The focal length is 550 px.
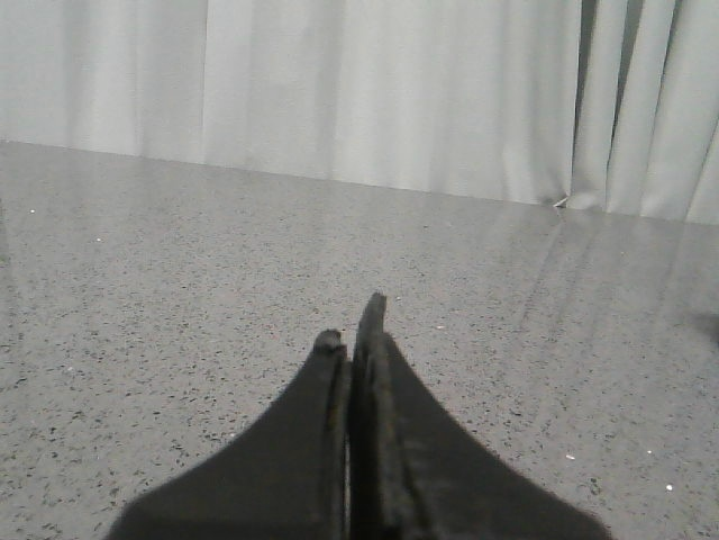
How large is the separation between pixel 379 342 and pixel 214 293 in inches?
11.94

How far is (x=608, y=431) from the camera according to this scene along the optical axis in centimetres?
29.1

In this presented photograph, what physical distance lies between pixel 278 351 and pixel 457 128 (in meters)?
0.525

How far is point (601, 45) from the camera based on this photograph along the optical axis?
0.725 metres

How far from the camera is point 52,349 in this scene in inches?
11.91

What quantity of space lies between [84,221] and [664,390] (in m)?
0.480

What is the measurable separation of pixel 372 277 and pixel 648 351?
8.22 inches

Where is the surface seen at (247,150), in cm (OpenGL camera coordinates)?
(-15.8, 13.3, -77.1)

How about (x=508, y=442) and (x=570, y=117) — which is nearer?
(x=508, y=442)

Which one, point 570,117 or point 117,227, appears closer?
point 117,227

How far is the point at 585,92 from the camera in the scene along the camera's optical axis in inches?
29.43

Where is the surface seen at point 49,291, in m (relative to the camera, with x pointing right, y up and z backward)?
(-0.204, -0.031, -0.366)

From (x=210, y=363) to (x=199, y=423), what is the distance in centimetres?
5.2

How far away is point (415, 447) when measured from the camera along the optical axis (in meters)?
0.074

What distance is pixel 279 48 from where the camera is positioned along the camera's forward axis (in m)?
0.722

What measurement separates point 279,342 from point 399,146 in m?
0.490

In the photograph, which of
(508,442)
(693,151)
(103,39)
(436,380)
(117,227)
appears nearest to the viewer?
(508,442)

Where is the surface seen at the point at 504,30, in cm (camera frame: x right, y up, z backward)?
(18.7, 27.7, -71.8)

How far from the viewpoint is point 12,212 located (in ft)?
1.661

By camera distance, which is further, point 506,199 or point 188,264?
point 506,199

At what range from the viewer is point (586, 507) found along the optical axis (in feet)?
0.775

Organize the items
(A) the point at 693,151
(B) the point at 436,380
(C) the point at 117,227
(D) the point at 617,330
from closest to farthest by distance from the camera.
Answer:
1. (B) the point at 436,380
2. (D) the point at 617,330
3. (C) the point at 117,227
4. (A) the point at 693,151

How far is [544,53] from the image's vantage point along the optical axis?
0.726 meters
